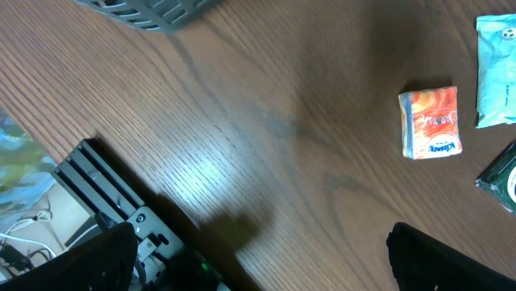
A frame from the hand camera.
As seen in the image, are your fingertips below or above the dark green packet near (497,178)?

Below

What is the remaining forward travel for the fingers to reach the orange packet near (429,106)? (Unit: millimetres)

About 190 mm

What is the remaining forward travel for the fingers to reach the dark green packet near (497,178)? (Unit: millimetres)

About 172 mm

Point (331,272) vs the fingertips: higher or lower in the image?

Lower

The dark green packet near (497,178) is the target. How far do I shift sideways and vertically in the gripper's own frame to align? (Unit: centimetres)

26.3 cm right, then 8.6 cm down

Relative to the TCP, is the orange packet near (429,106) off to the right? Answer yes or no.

Yes

